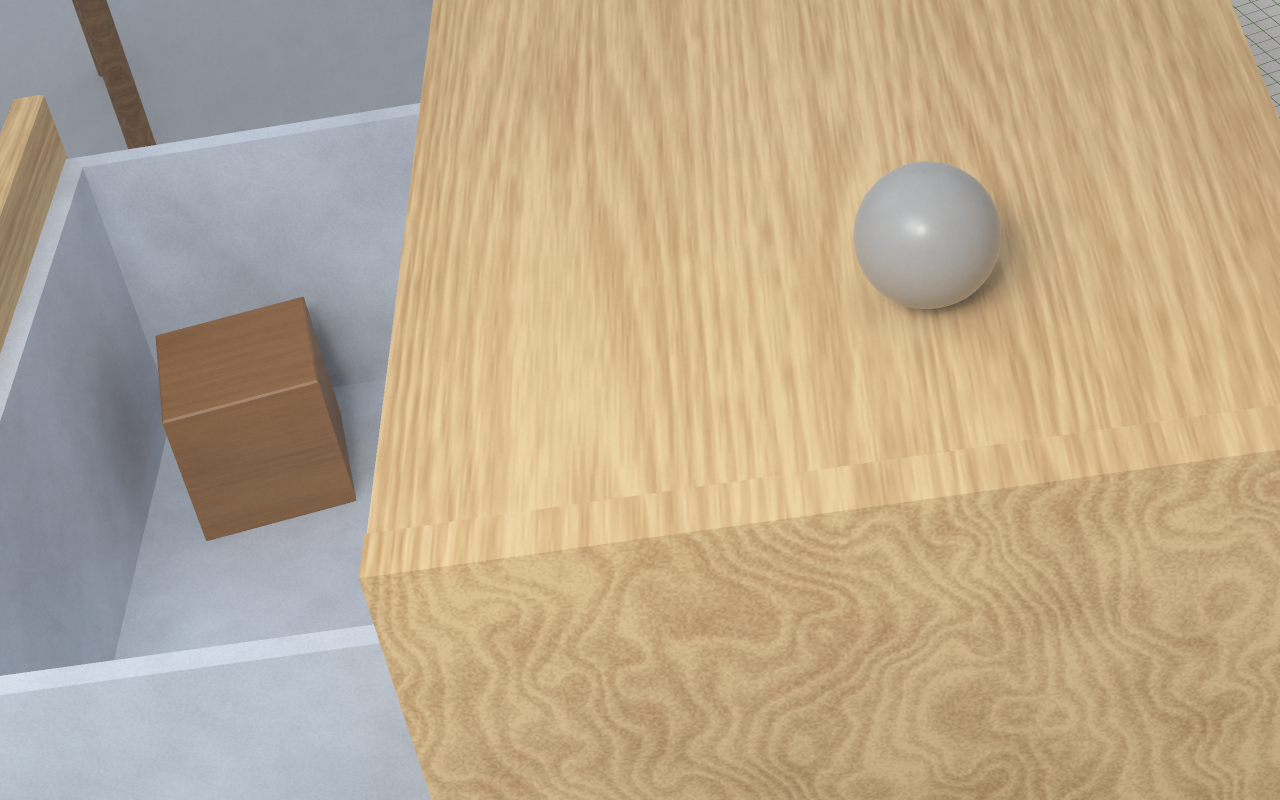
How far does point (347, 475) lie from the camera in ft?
2.979

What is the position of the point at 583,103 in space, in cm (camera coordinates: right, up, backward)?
(-1.8, 9.5, -79.2)

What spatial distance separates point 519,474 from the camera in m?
0.646

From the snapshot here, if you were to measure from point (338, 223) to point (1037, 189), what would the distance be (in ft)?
1.046

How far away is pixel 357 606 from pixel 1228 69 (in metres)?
0.350

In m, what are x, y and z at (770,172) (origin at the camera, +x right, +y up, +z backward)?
(0.039, 0.068, -0.740)

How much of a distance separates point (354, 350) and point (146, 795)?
29.1cm

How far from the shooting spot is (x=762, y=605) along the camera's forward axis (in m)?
0.629

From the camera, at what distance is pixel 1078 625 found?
0.635 m

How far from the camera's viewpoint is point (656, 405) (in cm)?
65.9

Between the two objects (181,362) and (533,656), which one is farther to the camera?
(181,362)

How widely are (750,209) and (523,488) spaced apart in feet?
0.435

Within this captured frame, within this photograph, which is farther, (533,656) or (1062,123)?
(1062,123)

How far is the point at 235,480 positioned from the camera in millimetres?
899

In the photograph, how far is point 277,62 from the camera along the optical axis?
2762 millimetres

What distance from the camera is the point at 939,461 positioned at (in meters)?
0.619

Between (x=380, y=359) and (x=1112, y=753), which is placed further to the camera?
(x=380, y=359)
